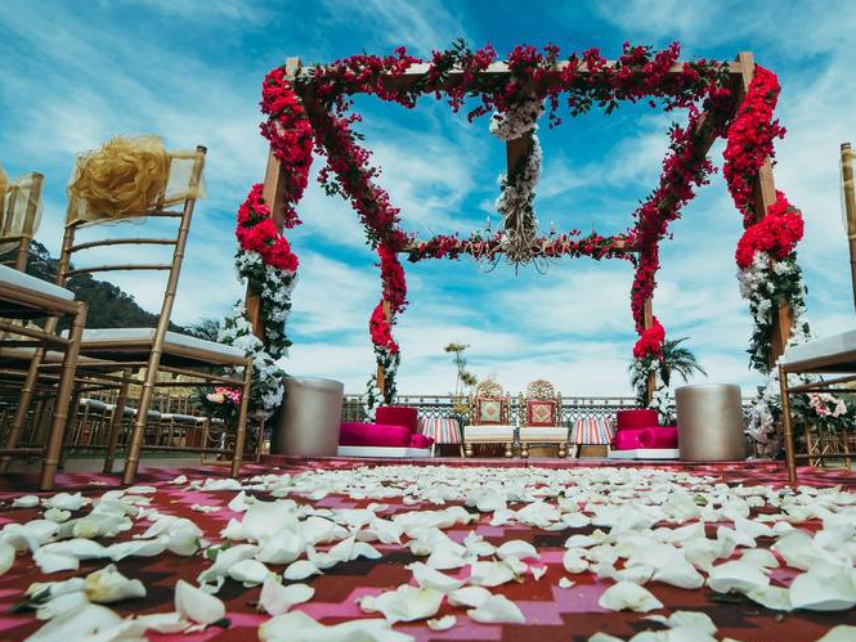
What is the depth value of the white flower garland @ (525, 173)? Tell me briefly.
Close to 4.31 meters.
Measured side to side, is the white flower garland @ (525, 173) larger than 0.5 meters?
No
